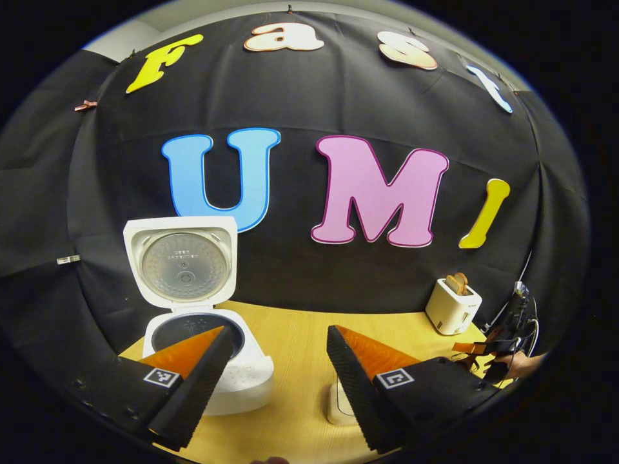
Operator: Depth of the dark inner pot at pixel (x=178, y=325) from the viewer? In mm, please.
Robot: Approximately 385 millimetres
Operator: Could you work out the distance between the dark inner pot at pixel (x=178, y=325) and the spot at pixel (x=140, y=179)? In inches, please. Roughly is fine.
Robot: Approximately 20 inches
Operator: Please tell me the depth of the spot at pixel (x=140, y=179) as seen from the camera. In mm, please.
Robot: Approximately 467 millimetres
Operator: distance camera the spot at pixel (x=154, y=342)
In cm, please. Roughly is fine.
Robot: Approximately 28 centimetres
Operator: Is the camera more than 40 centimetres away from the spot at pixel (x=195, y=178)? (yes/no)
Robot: Yes
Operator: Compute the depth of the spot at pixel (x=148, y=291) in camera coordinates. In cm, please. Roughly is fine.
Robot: Approximately 35 centimetres
